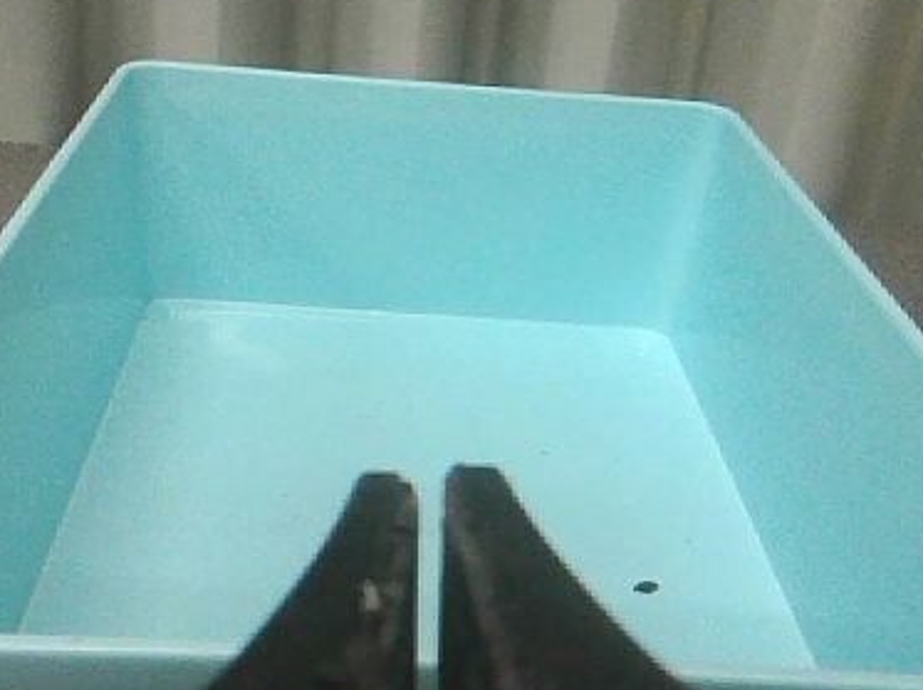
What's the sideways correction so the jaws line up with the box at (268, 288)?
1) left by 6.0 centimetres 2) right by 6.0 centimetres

1)

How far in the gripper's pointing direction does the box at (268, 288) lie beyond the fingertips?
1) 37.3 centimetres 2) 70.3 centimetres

1)

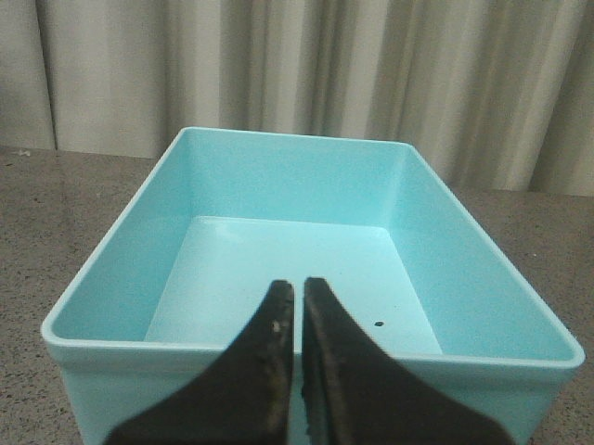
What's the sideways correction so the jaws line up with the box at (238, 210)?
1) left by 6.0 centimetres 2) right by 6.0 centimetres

1)

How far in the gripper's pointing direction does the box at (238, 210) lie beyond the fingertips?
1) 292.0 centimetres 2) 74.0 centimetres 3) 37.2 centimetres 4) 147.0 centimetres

3)

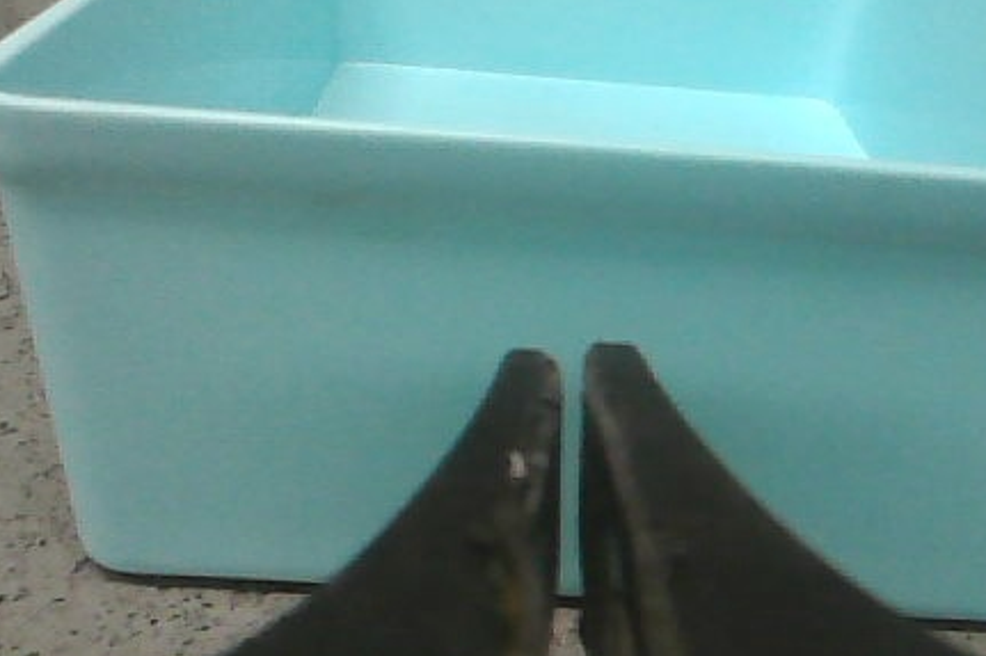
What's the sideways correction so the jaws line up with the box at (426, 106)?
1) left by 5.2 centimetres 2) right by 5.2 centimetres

1)

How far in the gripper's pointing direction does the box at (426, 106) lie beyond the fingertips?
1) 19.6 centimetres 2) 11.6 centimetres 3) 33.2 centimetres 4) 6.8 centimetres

3)

